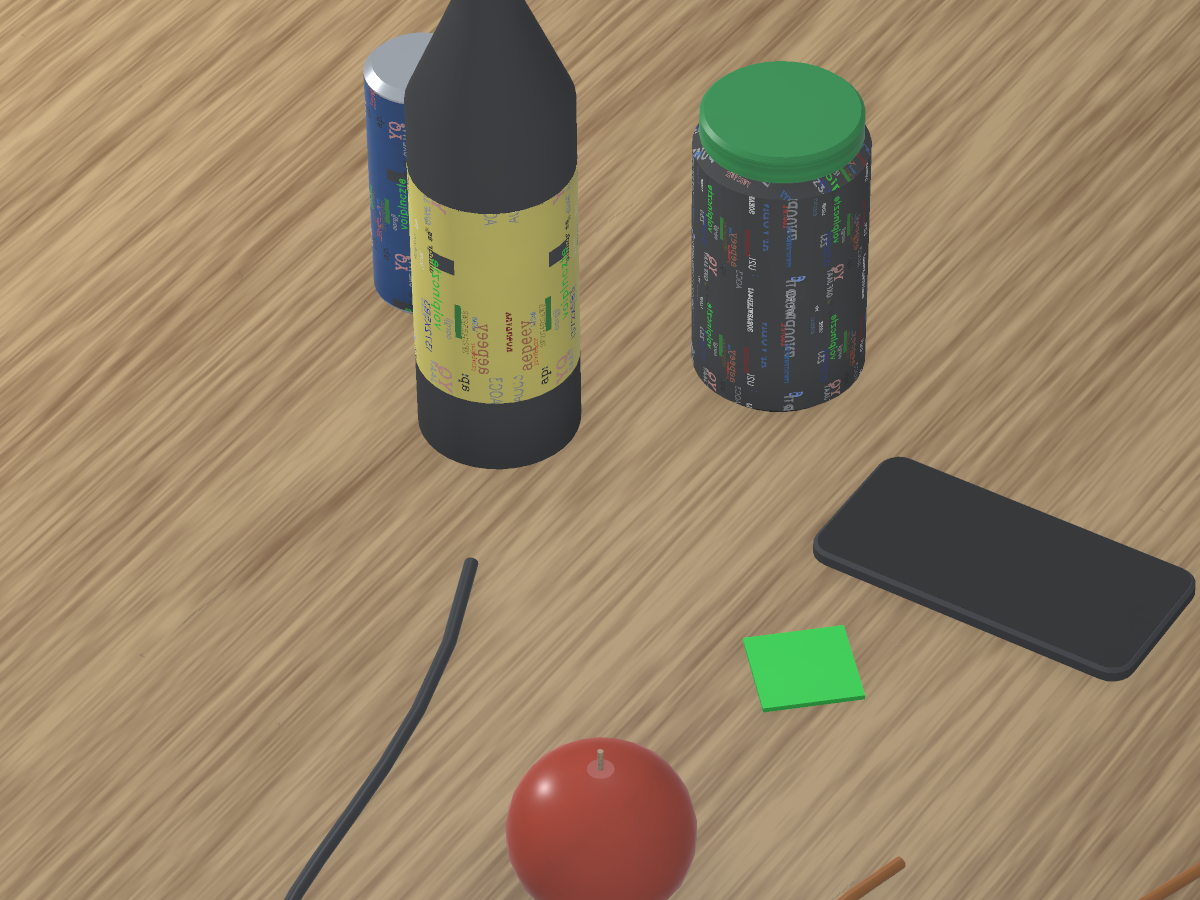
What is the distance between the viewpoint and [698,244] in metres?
2.364

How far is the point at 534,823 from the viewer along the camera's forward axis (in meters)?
2.122

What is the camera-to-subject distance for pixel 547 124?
2260 mm

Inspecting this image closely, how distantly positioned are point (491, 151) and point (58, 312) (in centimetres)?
30.4

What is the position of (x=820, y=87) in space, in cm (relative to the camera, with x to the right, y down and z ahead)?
(10.0, -16.4, 234.3)

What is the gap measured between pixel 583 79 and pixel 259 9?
0.177 m

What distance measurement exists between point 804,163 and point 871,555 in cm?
17.8

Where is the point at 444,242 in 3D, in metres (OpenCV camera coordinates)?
(-0.069, -0.092, 2.296)

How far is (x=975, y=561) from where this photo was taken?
2314 millimetres

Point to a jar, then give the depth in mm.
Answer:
(780, 236), 2328 mm

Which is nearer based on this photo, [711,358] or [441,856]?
[441,856]

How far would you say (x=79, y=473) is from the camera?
237.7cm

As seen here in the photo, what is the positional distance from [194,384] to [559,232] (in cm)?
22.0

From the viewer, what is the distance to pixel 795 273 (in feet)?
7.685

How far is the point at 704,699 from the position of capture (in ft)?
7.419

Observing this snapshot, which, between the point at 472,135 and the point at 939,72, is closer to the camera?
the point at 472,135

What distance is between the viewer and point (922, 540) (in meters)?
2.325
